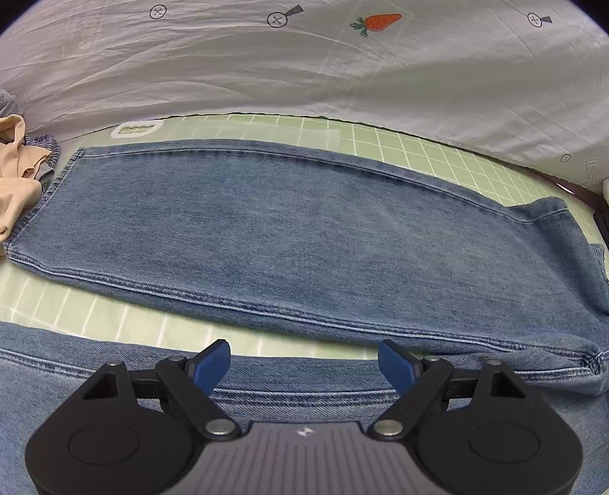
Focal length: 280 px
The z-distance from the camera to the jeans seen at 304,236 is 9.7 in.
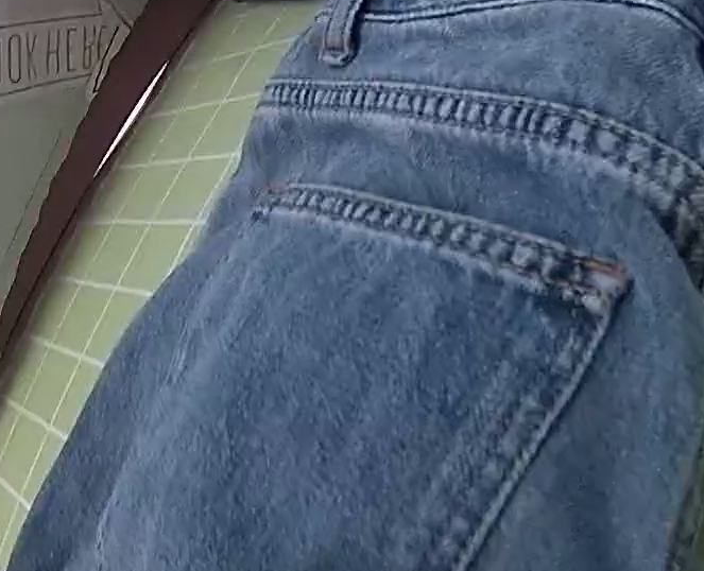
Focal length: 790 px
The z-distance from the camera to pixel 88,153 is 18.5 in.
